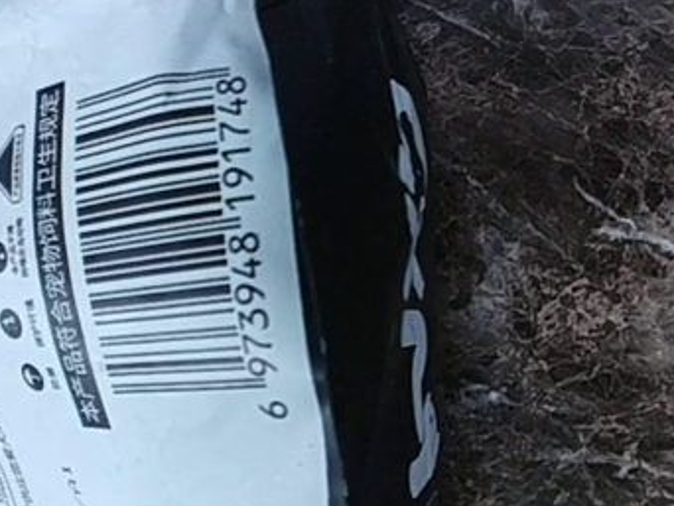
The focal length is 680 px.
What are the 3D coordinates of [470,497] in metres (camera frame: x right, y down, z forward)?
(0.047, 0.086, 0.224)

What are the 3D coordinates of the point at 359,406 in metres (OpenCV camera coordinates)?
(0.003, 0.020, 0.087)

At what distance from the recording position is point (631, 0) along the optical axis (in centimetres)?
21.2

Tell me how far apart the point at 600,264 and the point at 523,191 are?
0.118ft

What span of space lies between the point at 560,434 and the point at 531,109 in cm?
11.2

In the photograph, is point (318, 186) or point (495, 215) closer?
point (318, 186)

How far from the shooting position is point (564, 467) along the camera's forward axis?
8.49 inches

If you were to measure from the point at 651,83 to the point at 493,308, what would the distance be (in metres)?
0.096

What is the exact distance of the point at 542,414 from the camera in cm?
21.8

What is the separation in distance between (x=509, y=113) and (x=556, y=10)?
42 mm

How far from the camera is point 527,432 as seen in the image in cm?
22.0

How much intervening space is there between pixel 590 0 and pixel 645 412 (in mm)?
145

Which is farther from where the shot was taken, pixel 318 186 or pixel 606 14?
pixel 606 14

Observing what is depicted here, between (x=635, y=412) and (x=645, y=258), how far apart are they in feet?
0.172

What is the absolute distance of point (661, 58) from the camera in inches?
8.25

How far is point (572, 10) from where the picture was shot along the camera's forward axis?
0.218 metres

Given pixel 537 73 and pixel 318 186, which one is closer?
pixel 318 186

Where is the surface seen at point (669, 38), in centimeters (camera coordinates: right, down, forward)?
(11.5, -7.6, 20.9)

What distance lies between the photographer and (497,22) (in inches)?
8.85

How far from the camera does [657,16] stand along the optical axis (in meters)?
0.210

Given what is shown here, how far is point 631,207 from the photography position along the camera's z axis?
212 mm
